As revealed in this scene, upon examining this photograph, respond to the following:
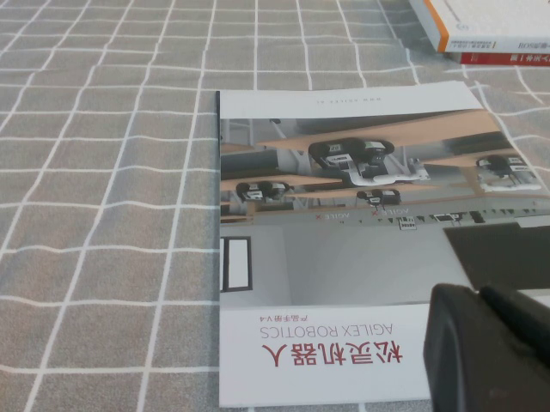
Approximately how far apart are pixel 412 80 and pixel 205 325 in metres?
0.287

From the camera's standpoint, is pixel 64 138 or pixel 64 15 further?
pixel 64 15

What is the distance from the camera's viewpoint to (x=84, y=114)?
1.385 ft

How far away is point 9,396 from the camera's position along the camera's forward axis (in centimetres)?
23.9

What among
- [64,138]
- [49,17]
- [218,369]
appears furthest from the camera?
[49,17]

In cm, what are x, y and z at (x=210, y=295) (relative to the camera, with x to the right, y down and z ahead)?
(-3.5, 4.5, 27.7)

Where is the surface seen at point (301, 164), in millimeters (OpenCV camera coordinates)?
(16, -32, 356)

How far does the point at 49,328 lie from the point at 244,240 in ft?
0.362

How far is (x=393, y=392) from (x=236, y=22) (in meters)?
0.431

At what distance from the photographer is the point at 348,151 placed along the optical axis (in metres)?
0.364

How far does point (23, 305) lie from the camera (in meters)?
0.279

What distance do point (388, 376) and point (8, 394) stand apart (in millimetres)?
172

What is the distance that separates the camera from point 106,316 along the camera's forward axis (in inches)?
10.64

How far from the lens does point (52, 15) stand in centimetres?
57.6

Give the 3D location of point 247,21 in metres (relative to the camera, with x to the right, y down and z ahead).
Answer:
(-0.030, -0.199, 0.548)

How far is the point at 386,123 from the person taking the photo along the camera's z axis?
384 mm

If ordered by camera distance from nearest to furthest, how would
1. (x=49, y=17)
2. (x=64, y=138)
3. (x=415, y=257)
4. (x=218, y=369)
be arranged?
(x=218, y=369), (x=415, y=257), (x=64, y=138), (x=49, y=17)

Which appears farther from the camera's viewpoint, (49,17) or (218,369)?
(49,17)

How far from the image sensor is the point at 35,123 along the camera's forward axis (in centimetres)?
41.5

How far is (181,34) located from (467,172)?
33.0cm

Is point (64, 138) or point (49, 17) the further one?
point (49, 17)

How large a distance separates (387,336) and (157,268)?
130 millimetres

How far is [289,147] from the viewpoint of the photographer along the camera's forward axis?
1.213 ft
